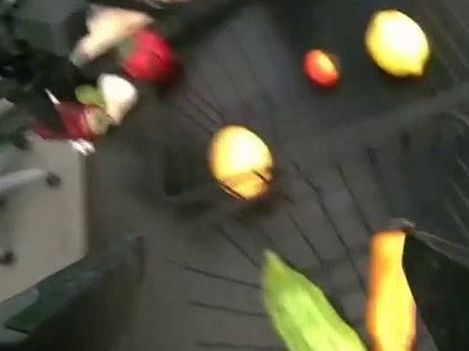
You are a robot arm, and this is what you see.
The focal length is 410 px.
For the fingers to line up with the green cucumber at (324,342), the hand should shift 50 mm right.
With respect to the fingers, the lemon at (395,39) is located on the right.
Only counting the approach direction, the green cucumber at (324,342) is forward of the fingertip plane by 145 mm.
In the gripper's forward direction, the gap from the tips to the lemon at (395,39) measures 339 mm.
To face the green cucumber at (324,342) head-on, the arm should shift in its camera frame down.
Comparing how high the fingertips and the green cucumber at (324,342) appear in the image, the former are higher.
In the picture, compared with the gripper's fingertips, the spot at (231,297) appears lower.
